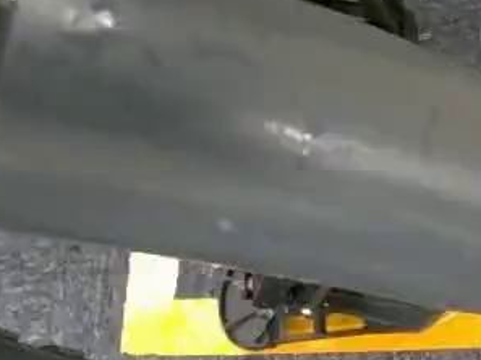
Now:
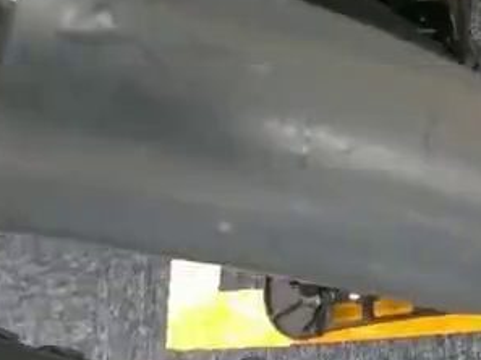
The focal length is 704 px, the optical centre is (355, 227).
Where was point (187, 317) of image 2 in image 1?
[142, 322]
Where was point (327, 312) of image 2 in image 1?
[280, 324]
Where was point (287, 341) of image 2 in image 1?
[239, 351]
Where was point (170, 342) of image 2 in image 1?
[124, 347]
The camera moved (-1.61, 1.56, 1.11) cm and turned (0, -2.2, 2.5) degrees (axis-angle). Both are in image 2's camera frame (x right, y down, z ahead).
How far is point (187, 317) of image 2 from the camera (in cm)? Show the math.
Match in image 1: (142, 322)
Lens distortion: small
With the camera's turn undone = (142, 322) rotated by (0, 2.2, -2.5) degrees = (175, 330)
Parallax in y = 330 - 317 = 13 px
Pixels from centre = 330 - 227 = 103 px
Depth = (focal length * move down - pixels from centre * move ahead) / parallax = (704 * 1.56 - 103 * 1.11) / 13 = (1098.24 - 114.33) / 13 = 983.91 / 13 = 75.7 cm
